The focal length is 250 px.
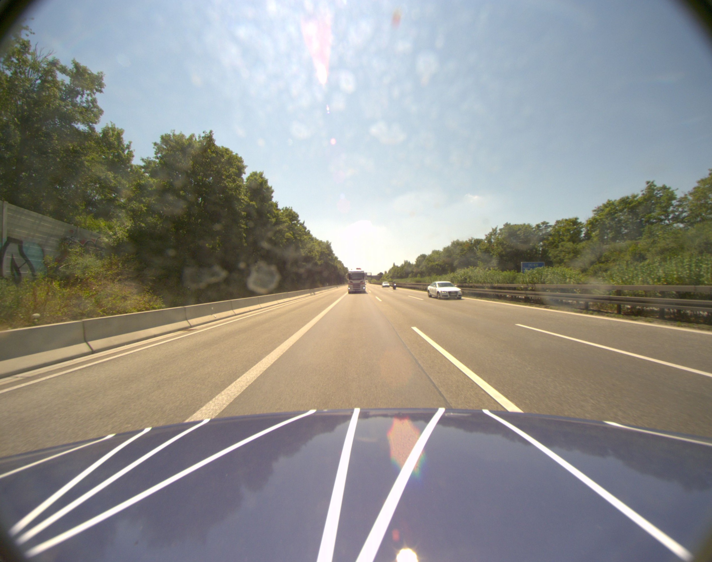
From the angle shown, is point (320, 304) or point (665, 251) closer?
point (320, 304)

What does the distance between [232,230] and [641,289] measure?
2267cm

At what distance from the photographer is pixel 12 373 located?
4680 millimetres

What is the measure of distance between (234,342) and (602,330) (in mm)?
11158

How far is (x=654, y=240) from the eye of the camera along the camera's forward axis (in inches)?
1328

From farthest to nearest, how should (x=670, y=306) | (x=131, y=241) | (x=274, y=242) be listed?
(x=274, y=242)
(x=131, y=241)
(x=670, y=306)

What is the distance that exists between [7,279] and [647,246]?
189 ft

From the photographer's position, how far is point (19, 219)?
9026 millimetres

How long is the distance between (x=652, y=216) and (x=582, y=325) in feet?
153

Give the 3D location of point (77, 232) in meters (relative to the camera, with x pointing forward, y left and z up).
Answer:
(12.07, 13.51, 2.46)

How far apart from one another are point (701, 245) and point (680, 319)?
30465mm

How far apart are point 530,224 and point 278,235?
53170 millimetres

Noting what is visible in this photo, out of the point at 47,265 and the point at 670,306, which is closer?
the point at 670,306

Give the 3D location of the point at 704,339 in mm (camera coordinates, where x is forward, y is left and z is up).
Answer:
(6290, -8734, -1397)

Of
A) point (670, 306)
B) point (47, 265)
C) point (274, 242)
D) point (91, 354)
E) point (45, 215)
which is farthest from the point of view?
point (274, 242)

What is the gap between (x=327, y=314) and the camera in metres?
13.5

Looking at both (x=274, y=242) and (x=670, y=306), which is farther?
(x=274, y=242)

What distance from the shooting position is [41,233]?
1004cm

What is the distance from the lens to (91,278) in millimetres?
10458

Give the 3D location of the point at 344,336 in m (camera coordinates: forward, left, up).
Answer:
(7.81, 0.41, -1.65)

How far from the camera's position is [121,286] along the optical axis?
1228 cm

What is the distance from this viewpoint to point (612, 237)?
4566cm

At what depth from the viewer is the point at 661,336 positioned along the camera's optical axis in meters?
6.70
